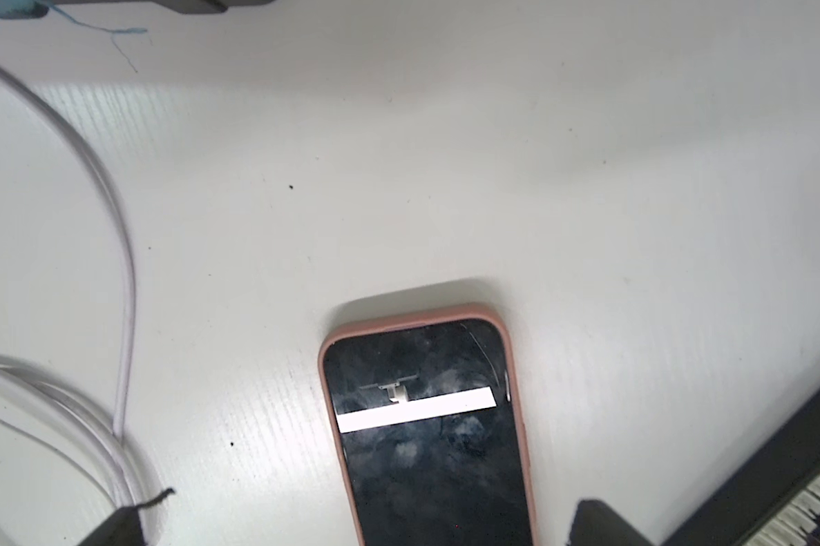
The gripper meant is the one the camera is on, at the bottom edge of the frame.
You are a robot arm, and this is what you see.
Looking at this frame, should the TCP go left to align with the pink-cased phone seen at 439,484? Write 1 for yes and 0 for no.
0
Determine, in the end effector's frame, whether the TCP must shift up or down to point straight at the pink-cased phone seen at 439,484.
down
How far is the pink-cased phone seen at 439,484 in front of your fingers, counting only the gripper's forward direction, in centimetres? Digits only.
7.1
